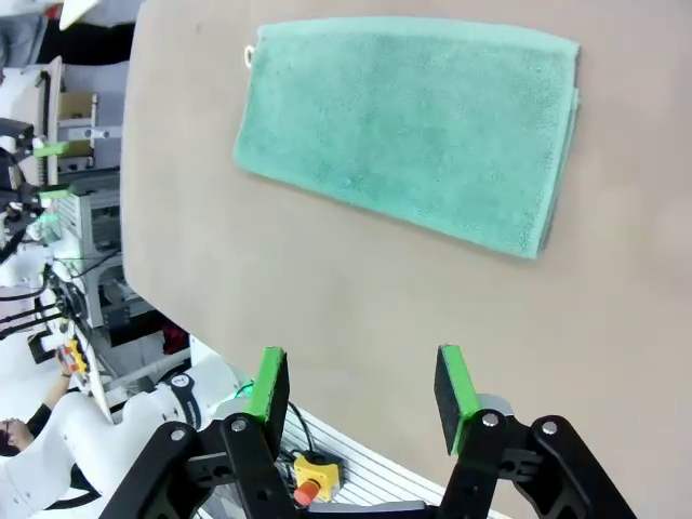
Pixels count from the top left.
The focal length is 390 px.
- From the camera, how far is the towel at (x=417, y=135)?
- 33.3cm, roughly.
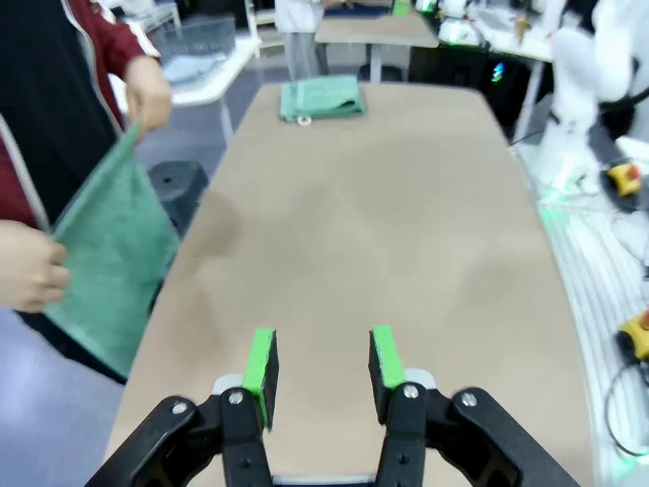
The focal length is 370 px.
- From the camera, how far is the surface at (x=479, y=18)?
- 181.4cm, roughly.
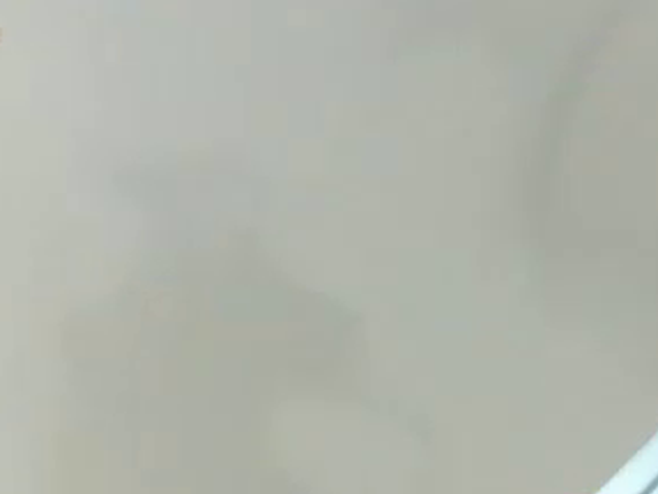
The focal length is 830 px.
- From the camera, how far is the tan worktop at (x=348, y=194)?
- 50.1cm, roughly.
